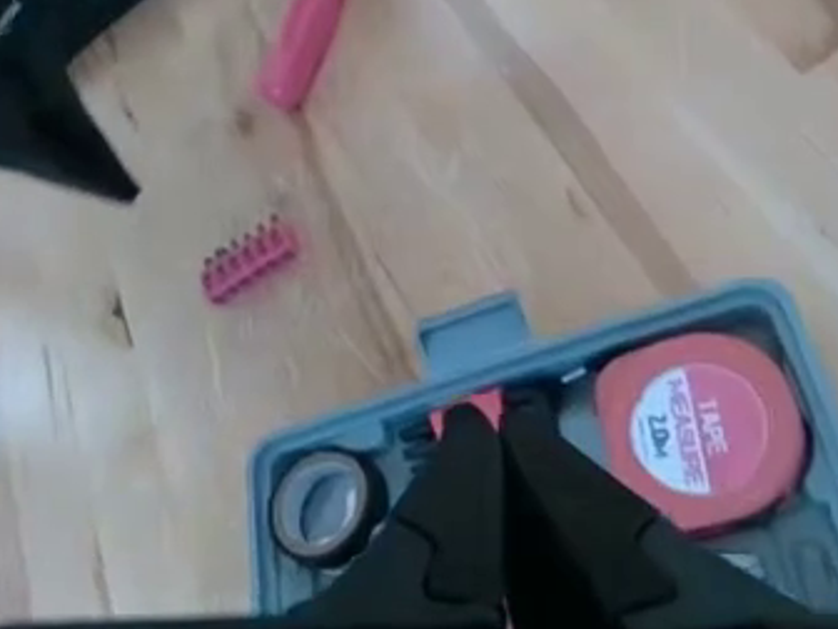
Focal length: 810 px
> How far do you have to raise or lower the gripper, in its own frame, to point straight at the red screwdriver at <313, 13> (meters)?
up 0.060 meters
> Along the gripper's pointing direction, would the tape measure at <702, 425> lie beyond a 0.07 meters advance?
yes
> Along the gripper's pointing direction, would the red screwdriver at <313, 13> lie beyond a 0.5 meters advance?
no
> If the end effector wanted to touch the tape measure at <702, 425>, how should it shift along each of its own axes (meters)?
right 0.071 meters, down 0.056 meters, forward 0.119 meters
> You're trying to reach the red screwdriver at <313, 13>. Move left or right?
left
